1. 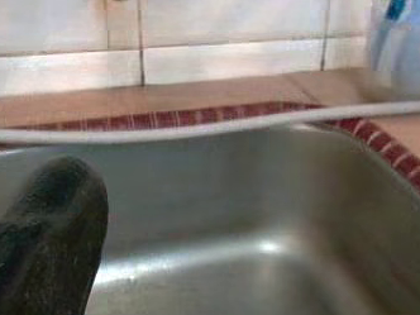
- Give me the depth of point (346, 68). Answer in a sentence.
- Looking through the camera, point (346, 68) is about 0.554 meters away.
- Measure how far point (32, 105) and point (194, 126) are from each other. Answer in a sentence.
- Point (32, 105) and point (194, 126) sit about 0.149 meters from each other.
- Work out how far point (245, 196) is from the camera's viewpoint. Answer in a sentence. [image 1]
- The camera sees point (245, 196) at a depth of 0.489 meters.
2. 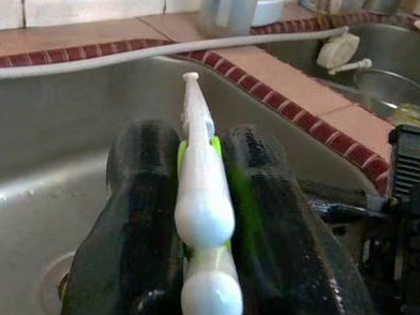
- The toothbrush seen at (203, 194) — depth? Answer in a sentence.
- The photo places the toothbrush seen at (203, 194) at a depth of 0.067 meters.
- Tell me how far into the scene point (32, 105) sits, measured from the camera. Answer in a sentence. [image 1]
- Point (32, 105) appears at a camera distance of 0.460 meters.
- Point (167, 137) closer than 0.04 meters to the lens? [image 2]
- No
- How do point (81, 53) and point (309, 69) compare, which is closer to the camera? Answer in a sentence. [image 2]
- Of point (81, 53) and point (309, 69), nearest the camera position is point (81, 53).
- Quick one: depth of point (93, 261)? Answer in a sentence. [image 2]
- Point (93, 261) lies at roughly 0.063 meters from the camera.
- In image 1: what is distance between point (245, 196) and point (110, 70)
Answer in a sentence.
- The distance of point (245, 196) from point (110, 70) is about 0.177 meters.
